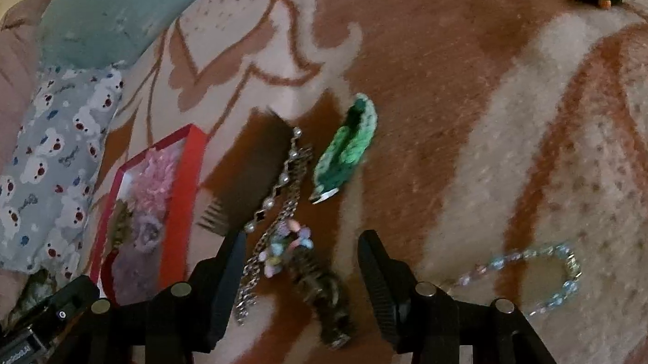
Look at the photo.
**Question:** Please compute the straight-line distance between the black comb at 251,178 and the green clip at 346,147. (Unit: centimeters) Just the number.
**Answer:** 10.5

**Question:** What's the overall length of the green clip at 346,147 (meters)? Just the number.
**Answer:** 0.088

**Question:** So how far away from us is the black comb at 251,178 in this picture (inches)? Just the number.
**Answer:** 10.7

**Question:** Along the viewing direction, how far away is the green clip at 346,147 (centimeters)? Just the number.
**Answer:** 20.8

